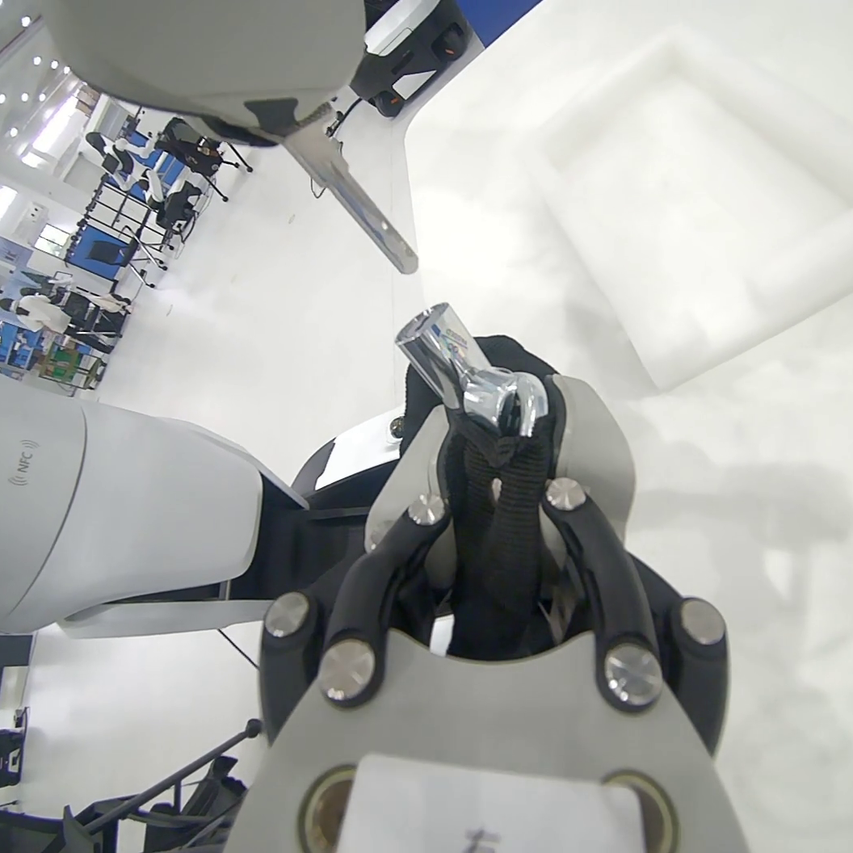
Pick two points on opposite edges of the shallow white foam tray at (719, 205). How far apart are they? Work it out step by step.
Physical span: about 17.0 cm
Edges: (586, 265), (836, 116)
Span in pixels = sqrt((836 - 586)^2 + (265 - 116)^2) = 291 px
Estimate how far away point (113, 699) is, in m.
1.956
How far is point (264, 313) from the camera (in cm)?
233.5
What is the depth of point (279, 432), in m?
1.837
